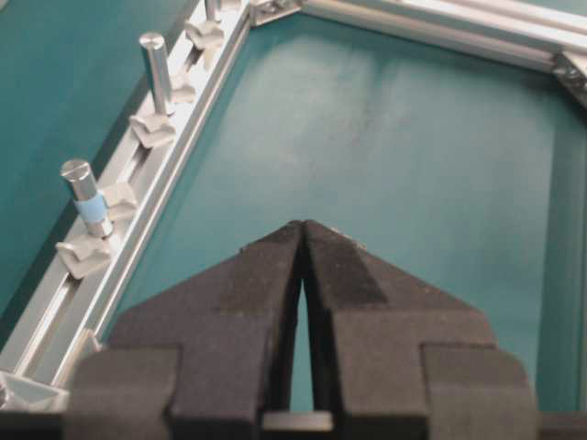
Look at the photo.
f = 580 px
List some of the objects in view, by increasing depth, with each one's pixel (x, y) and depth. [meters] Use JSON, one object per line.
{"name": "silver metal cylinder", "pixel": [90, 203], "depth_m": 0.263}
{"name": "aluminum profile frame", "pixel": [64, 319], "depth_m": 0.270}
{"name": "silver metal cylinder", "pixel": [152, 44], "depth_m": 0.289}

